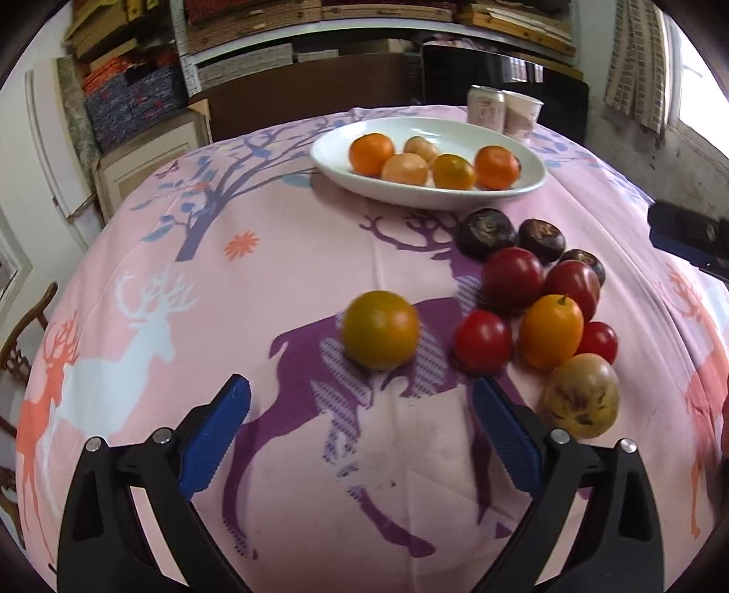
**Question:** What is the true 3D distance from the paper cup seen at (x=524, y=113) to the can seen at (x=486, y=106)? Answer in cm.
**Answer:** 7.1 centimetres

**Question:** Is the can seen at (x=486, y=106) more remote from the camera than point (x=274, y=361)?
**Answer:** yes

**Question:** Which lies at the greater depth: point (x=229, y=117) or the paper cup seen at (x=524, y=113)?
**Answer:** point (x=229, y=117)

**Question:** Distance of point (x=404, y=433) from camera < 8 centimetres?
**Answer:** no

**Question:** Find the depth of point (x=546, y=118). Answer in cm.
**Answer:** 91.0 centimetres

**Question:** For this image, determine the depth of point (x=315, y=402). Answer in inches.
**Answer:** 5.1 inches

